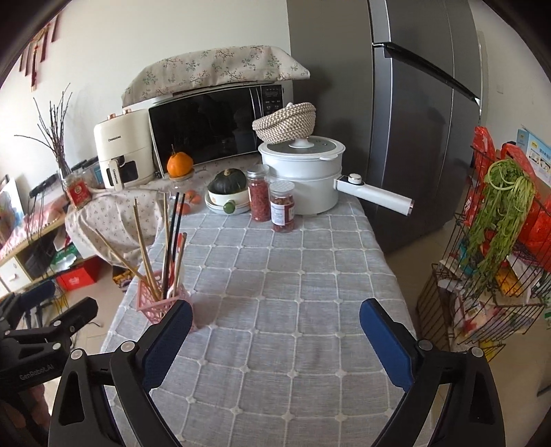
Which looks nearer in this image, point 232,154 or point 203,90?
point 203,90

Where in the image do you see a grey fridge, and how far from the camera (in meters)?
(413,120), 0.470 meters

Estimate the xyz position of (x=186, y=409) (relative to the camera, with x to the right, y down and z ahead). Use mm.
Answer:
(-134, 249, 220)

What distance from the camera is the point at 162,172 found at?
0.62 metres

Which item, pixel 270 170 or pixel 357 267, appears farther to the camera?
pixel 270 170

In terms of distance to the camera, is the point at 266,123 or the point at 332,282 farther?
the point at 266,123

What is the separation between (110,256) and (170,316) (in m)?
0.83

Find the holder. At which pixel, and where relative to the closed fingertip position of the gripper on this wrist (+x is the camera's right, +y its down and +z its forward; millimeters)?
(158, 306), offset (-174, 58, 137)

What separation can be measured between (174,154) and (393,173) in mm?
660

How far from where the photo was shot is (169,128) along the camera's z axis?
1.763ft

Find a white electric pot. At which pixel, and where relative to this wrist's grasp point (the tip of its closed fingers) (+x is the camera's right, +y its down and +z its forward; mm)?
(303, 175), offset (61, -194, 357)

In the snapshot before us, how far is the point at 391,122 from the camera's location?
0.45 m

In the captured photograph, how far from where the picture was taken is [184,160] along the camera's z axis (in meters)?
0.54

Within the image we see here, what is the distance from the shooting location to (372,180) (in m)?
0.61

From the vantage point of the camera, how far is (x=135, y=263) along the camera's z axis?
724mm

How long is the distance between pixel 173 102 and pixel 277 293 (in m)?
0.62

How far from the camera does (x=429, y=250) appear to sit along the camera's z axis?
33.55 inches

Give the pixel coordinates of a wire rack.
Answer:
(489,261)

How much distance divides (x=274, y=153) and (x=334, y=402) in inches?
20.12

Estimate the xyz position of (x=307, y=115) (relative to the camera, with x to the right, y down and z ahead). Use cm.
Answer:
(7.6, -31.9, 46.3)

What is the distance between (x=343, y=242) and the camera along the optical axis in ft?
1.60
